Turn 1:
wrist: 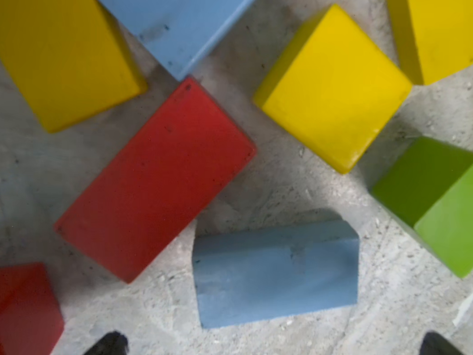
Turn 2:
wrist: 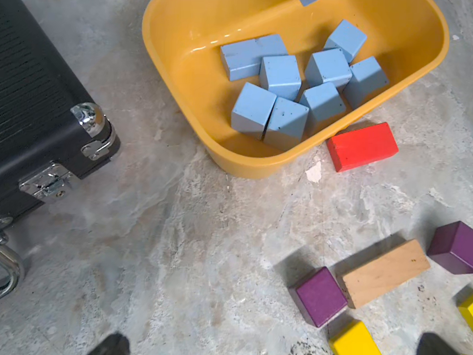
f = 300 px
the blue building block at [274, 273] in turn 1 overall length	0.06 m.
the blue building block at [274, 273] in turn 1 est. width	0.03 m.
